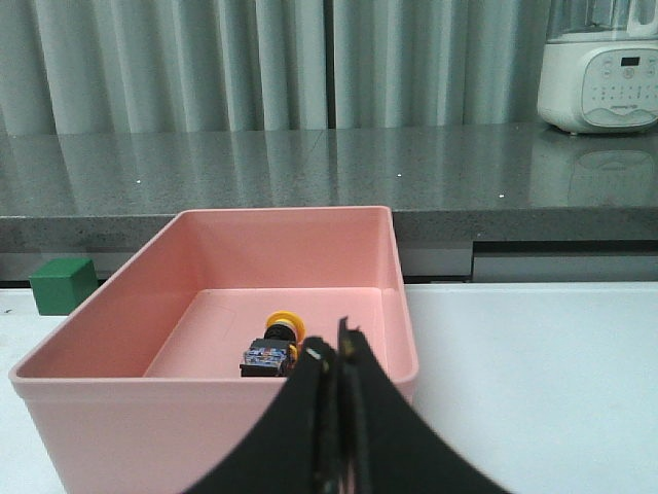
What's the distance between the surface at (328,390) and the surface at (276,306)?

48.4 cm

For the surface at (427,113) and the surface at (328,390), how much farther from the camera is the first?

108.0 cm

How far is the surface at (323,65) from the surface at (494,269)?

70.1 cm

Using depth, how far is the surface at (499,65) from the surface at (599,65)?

27.5 cm

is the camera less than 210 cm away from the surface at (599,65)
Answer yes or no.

yes

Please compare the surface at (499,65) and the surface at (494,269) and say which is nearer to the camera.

the surface at (494,269)

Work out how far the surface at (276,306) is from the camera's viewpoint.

56.7 cm

